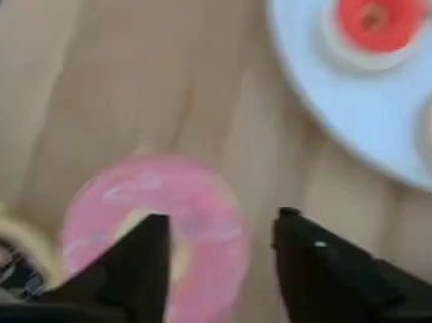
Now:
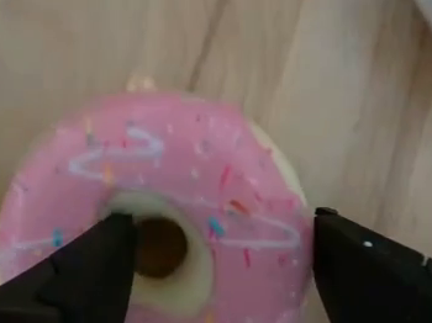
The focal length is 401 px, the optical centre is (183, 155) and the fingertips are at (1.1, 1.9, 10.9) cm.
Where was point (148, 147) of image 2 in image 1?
[152, 183]
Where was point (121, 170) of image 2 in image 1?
[136, 196]
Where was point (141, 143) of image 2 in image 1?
[148, 181]
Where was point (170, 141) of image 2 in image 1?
[165, 180]
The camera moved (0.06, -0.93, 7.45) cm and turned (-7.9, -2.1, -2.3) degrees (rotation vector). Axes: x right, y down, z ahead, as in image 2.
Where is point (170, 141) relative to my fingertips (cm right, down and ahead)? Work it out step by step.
In image 1: (165, 180)
Lens distortion: small, but the shift is too small to rely on once the turn is undone
Depth by eye ≈ 9.4 cm
Right of the camera = (x - centre x) * depth / focal length = (170 - 183) * 9.4 / 401 = -0.3 cm
Down from the camera = (y - centre y) * depth / focal length = (141 - 155) * 9.4 / 401 = -0.3 cm
Offset = (right, down, depth) - fingertips = (-0.3, -0.3, 9.4) - (1.1, 1.9, 10.9) = (-1.4, -2.2, -1.5) cm
If I closed now, would that point be between the fingertips? no
